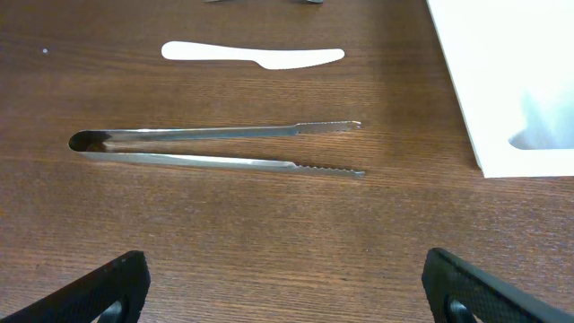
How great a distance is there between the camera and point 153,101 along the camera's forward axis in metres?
0.260

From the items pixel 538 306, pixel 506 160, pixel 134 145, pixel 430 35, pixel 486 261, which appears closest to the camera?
pixel 538 306

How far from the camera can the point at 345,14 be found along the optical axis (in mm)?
284

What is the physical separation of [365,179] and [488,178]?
0.083m

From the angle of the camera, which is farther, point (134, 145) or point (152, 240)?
point (134, 145)

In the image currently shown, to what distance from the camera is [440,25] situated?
0.661 feet

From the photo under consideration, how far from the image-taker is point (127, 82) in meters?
0.275

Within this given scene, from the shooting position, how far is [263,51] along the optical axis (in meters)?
0.273

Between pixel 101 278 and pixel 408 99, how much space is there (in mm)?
229

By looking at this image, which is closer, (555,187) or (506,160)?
(506,160)

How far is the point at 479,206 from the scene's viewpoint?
0.190 meters

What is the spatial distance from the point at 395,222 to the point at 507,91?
13.9 cm

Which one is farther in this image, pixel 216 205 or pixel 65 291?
pixel 216 205

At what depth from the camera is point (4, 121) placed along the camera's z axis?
0.882ft

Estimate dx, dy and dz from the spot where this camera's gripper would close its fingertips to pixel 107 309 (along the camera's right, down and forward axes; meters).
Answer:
(-0.047, 0.005, -0.020)

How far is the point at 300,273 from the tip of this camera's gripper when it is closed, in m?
0.096

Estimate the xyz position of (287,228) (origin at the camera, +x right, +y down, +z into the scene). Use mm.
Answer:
(-1, 44, 197)

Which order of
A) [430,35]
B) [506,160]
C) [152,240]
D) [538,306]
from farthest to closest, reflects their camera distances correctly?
[430,35]
[152,240]
[506,160]
[538,306]

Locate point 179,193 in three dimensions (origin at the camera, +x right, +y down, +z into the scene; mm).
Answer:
(-81, 23, 217)

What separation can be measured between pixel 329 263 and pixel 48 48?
362 millimetres

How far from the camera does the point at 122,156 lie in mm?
236

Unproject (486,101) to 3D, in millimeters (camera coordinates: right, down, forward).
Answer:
(118, -36, 171)

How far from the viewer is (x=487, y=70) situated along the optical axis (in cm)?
23.3

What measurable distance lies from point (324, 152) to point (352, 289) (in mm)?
96

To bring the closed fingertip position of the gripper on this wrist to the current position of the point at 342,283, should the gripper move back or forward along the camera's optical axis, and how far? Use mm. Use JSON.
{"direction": "forward", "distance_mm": 83}

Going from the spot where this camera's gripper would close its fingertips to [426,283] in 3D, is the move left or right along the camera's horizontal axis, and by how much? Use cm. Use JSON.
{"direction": "right", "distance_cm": 4.6}
